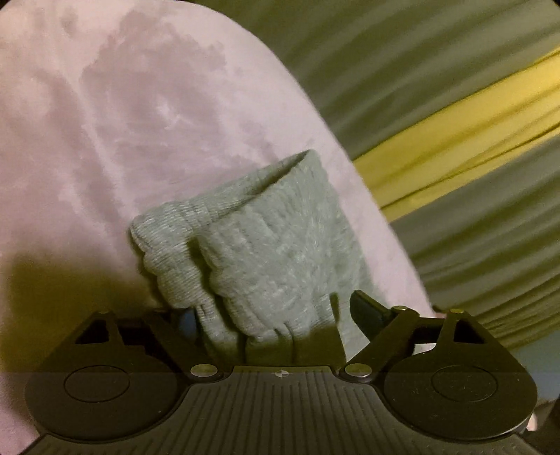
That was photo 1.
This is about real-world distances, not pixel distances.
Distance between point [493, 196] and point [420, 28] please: 31.3 in
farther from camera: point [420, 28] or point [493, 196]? Point [493, 196]
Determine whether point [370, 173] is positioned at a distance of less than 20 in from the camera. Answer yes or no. No
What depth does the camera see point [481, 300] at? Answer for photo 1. 46.0 in
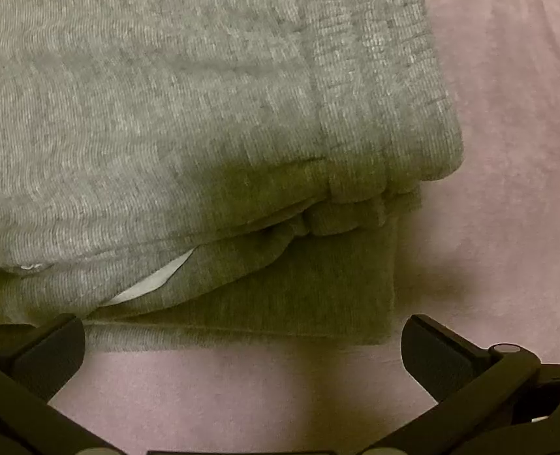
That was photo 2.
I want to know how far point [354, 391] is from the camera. 8.6 in
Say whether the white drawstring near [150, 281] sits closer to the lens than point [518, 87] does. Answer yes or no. Yes
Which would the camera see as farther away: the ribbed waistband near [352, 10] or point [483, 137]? Point [483, 137]
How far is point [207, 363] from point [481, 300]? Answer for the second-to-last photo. 65.8 in
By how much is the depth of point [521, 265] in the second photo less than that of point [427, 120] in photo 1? 25.2 in
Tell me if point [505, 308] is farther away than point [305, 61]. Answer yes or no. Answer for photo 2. Yes
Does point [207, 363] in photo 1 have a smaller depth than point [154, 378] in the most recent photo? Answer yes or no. Yes
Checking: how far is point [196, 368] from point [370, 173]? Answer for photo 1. 45.8 in
